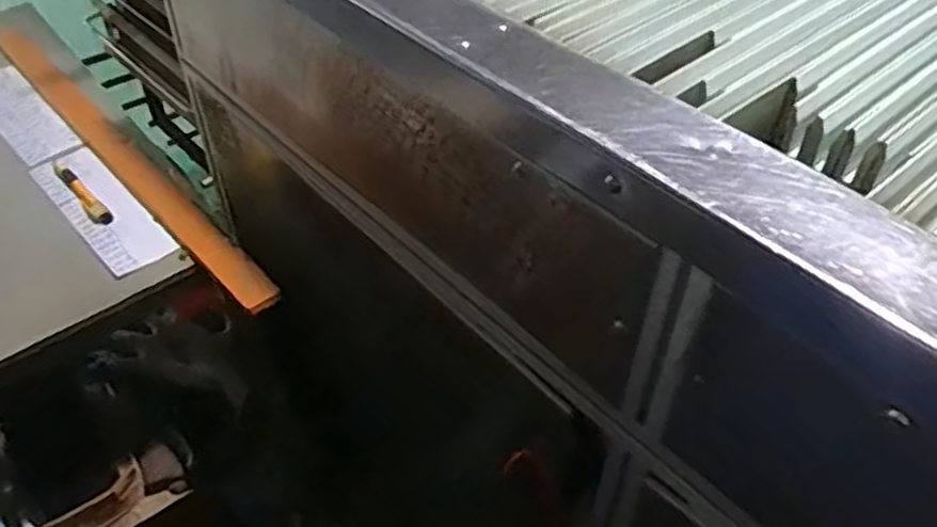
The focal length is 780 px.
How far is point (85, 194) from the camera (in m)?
0.759
